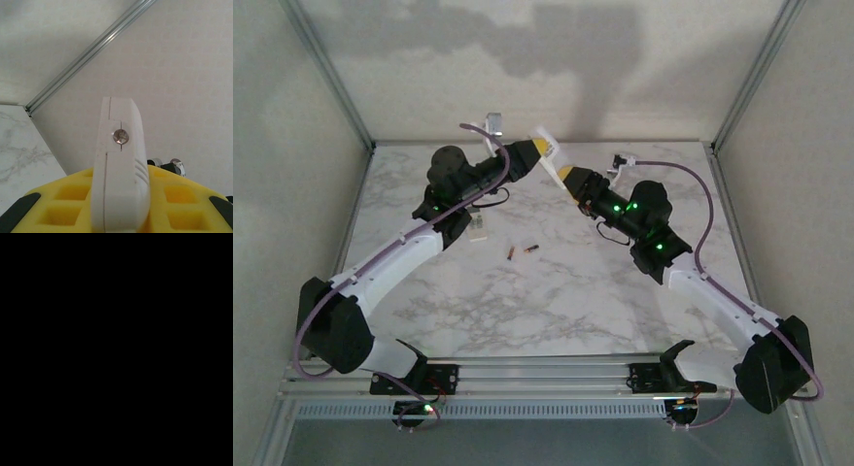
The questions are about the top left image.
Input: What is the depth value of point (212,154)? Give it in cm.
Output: roughly 63.8 cm
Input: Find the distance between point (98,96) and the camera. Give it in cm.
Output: roughly 76.1 cm
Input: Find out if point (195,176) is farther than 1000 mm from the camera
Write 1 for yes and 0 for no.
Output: 0
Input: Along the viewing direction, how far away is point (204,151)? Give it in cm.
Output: roughly 64.5 cm
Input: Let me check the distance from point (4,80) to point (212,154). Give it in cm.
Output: roughly 72.9 cm
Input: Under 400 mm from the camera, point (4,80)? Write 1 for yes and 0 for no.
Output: 0
